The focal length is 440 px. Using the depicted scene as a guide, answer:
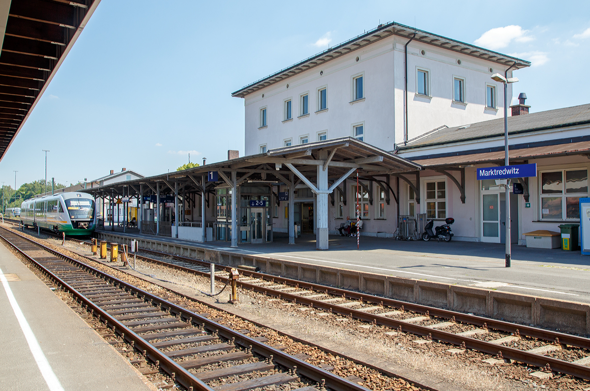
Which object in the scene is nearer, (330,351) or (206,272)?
(330,351)

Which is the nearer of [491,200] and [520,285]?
[520,285]

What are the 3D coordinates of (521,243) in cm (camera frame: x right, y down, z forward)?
(954, 203, 1833)

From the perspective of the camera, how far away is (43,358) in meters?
5.57

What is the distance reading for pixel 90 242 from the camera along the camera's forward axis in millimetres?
29844

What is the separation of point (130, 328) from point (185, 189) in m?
26.6

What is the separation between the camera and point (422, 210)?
2262 centimetres

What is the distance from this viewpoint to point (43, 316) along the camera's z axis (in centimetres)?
791

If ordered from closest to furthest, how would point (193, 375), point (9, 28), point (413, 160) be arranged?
point (193, 375) → point (9, 28) → point (413, 160)

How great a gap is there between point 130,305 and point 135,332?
2353 millimetres

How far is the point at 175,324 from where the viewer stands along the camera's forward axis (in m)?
7.64

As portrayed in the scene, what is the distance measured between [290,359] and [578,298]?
20.0ft

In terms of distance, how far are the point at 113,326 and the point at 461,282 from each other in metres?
7.41

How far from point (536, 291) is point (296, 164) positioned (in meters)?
10.8

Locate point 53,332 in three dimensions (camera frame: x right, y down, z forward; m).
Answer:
(-3.79, 2.15, 6.86)

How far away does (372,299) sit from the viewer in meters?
9.63

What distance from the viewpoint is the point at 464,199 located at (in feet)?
67.2

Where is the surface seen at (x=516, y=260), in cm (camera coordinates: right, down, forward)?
(696, 206, 1373)

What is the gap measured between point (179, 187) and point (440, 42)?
1870 centimetres

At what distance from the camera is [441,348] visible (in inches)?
254

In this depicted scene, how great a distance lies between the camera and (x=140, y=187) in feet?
108

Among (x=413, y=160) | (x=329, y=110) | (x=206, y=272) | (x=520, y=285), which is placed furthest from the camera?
(x=329, y=110)

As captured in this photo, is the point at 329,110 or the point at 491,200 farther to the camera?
the point at 329,110
